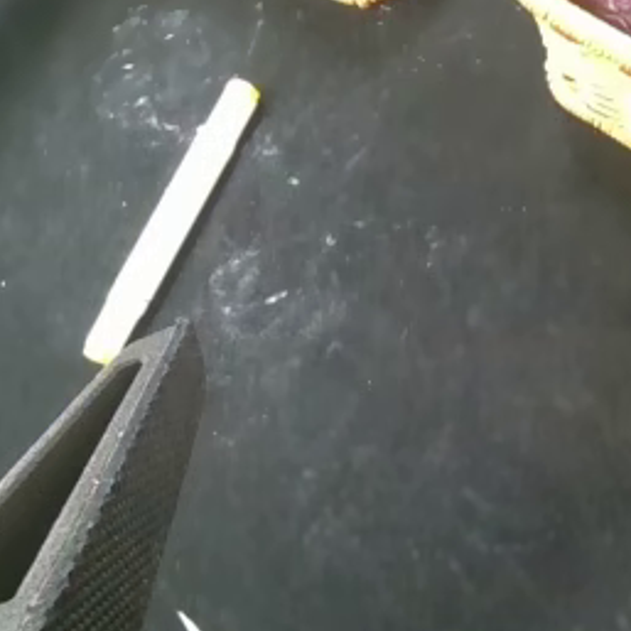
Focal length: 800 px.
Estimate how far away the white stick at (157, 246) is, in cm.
39.4
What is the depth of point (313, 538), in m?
0.33
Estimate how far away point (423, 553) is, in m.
0.31
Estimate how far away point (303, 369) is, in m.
0.35
